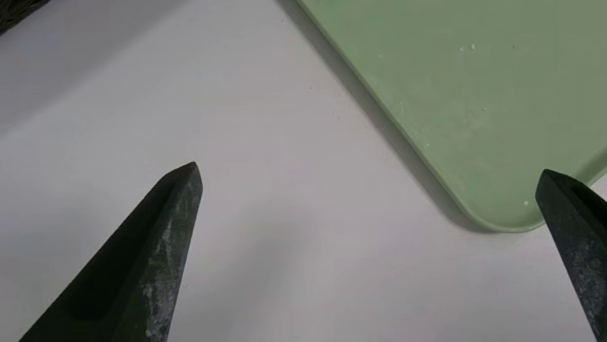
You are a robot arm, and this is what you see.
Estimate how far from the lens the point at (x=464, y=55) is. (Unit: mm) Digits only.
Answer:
262
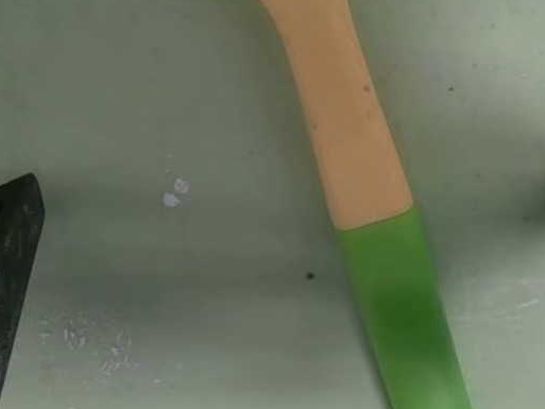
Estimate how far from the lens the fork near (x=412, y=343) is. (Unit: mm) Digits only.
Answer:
126
